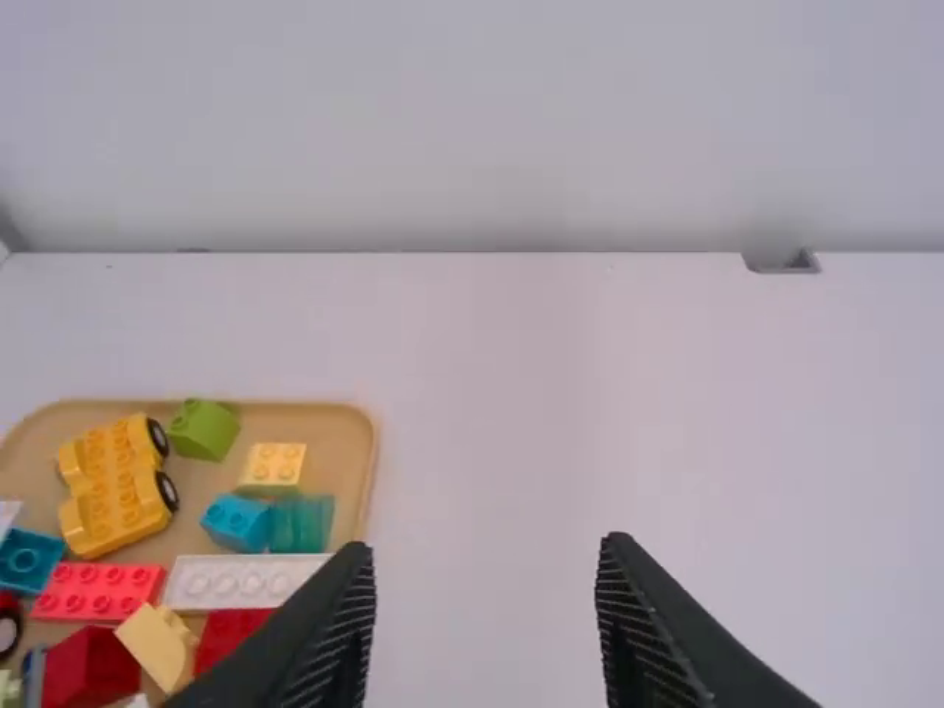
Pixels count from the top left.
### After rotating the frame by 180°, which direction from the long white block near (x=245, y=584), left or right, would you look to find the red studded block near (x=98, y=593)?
right

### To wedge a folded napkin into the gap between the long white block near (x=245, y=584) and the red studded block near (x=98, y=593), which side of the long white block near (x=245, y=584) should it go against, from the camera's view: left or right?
left

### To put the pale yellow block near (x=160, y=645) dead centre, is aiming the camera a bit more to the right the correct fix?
no

